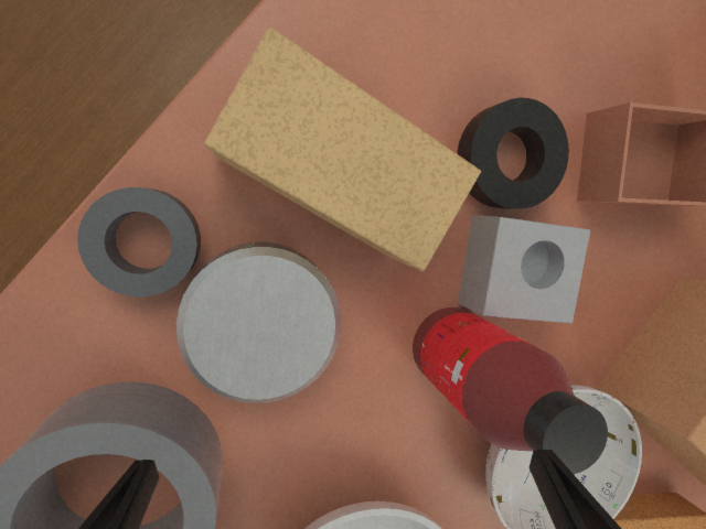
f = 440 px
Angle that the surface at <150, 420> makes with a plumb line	0 deg
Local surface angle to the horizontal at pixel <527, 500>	28 deg
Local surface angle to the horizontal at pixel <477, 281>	90 deg
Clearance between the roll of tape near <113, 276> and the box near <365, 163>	3 cm
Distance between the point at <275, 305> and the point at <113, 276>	8 cm
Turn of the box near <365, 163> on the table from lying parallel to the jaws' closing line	31 deg
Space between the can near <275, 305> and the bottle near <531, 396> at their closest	6 cm
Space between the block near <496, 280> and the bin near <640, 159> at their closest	2 cm
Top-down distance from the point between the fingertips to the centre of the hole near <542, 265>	15 cm
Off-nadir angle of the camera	15 deg
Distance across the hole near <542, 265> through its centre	3 cm
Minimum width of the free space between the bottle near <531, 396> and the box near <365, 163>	5 cm
